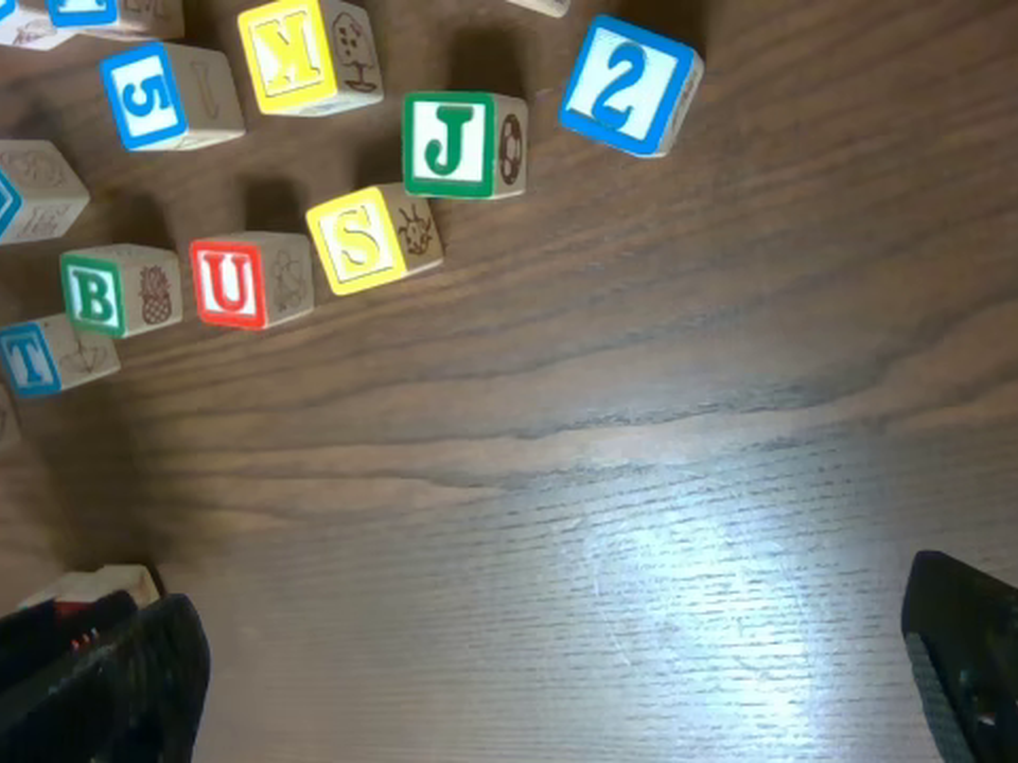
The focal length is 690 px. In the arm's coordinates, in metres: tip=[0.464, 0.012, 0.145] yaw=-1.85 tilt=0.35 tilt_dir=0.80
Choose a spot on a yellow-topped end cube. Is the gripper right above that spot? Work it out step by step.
Yellow-topped end cube: pixel (308, 34)
Where the gripper would land: (670, 369)
Error right in the picture ≈ -0.110 m
Error up in the picture ≈ 0.104 m
Picture right, in the arm's axes = (cos(yaw), sin(yaw)) = (cos(-1.85), sin(-1.85)) = (-0.276, -0.961)
Picture up, in the arm's axes = (-sin(yaw), cos(yaw)) = (0.961, -0.276)
Move = error right × picture right + error up × picture up = -0.110 × (-0.276, -0.961) + 0.104 × (0.961, -0.276) = (0.130, 0.077) m
New position = tip + move = (0.464, 0.012) + (0.130, 0.077) = (0.594, 0.089) m
Distance to move = √(0.130² + 0.077²) = 0.151 m
Lined up (within 0.02 m)? 0.151 ≥ 0.02, so no
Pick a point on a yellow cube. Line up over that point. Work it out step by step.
Yellow cube: pixel (374, 229)
Where the gripper would land: (670, 369)
Error right in the picture ≈ -0.092 m
Error up in the picture ≈ 0.046 m
Picture right, in the arm's axes = (cos(yaw), sin(yaw)) = (cos(-1.85), sin(-1.85)) = (-0.276, -0.961)
Picture up, in the arm's axes = (-sin(yaw), cos(yaw)) = (0.961, -0.276)
Move = error right × picture right + error up × picture up = -0.092 × (-0.276, -0.961) + 0.046 × (0.961, -0.276) = (0.070, 0.076) m
New position = tip + move = (0.464, 0.012) + (0.070, 0.076) = (0.534, 0.088) m
Distance to move = √(0.070² + 0.076²) = 0.103 m
Already lined up (within 0.02 m)? 0.103 ≥ 0.02, so no
